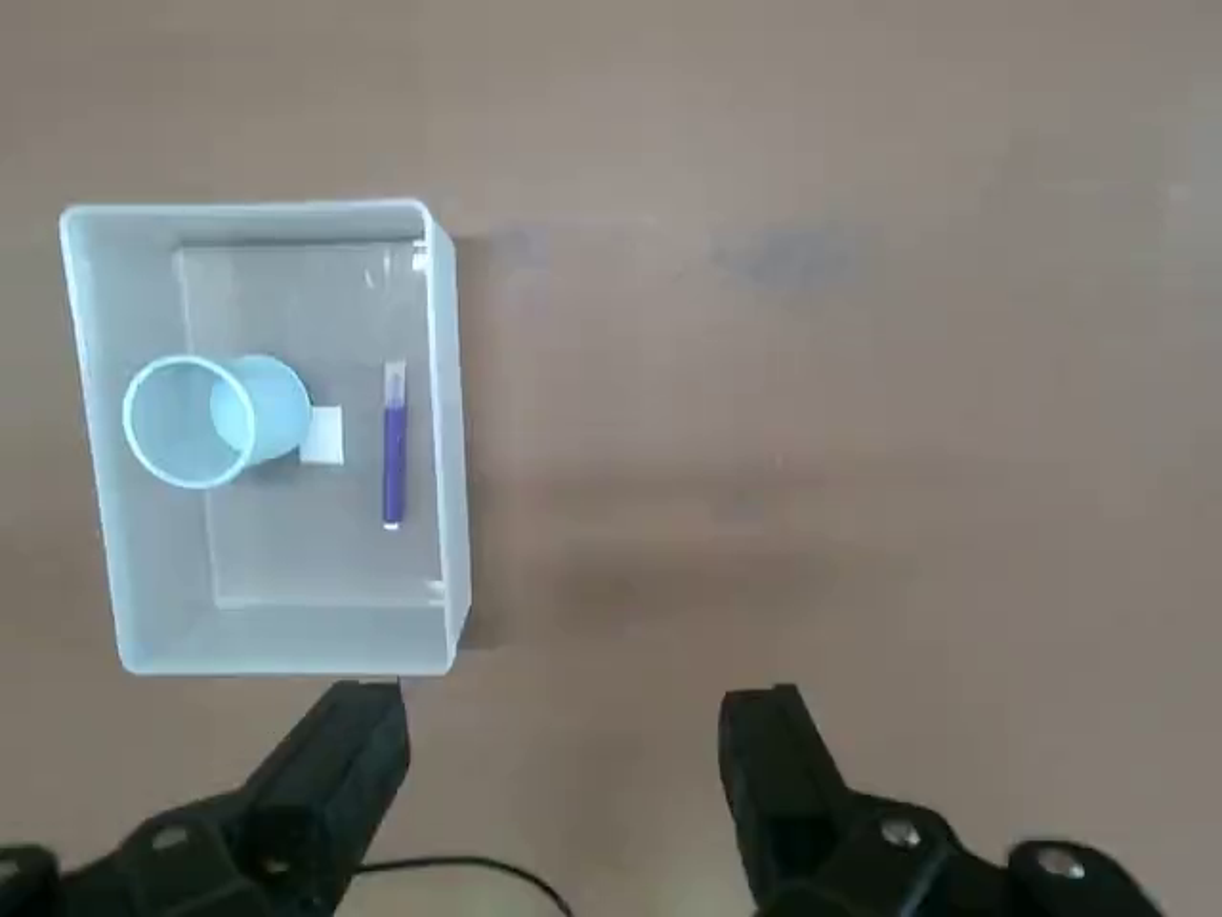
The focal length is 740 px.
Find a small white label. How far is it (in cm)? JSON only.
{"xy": [325, 440], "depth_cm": 59.0}
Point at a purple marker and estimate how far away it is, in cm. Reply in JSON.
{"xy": [396, 371], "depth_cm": 58.0}
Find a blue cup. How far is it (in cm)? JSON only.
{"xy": [205, 419], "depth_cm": 58.8}
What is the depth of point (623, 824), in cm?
65.1
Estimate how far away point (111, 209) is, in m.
0.462
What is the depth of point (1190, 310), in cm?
56.3
